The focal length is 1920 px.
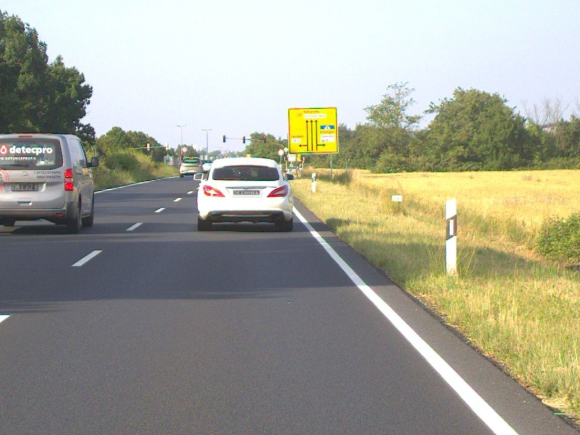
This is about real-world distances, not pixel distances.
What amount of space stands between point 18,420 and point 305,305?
8471 millimetres

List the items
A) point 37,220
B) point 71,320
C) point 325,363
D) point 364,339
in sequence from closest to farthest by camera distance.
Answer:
1. point 325,363
2. point 364,339
3. point 71,320
4. point 37,220

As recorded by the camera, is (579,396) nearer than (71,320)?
Yes

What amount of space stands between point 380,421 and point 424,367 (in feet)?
9.20

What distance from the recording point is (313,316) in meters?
18.4

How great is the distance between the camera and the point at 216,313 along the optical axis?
1854cm

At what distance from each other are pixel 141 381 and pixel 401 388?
5.76 feet

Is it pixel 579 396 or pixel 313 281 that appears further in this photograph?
pixel 313 281

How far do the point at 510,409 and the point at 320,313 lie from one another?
7063mm

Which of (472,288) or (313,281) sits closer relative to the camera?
(472,288)

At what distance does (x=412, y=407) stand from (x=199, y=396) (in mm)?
1426

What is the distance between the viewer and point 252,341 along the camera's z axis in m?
15.7

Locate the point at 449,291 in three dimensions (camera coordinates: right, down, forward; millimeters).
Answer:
(1741, 807, 21025)

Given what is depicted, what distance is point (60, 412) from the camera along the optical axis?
37.4 ft

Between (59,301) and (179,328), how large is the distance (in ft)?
10.8

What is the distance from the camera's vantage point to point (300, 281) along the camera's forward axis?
917 inches

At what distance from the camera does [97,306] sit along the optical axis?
62.7ft

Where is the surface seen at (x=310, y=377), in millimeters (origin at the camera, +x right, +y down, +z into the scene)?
(144, 1107, 13395)

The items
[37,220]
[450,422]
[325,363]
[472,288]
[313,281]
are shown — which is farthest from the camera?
[37,220]

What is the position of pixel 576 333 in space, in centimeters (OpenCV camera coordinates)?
(239, 96, 1608)

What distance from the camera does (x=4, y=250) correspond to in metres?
29.7

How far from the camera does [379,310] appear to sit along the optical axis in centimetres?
1902

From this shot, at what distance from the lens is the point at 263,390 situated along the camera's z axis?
12419mm
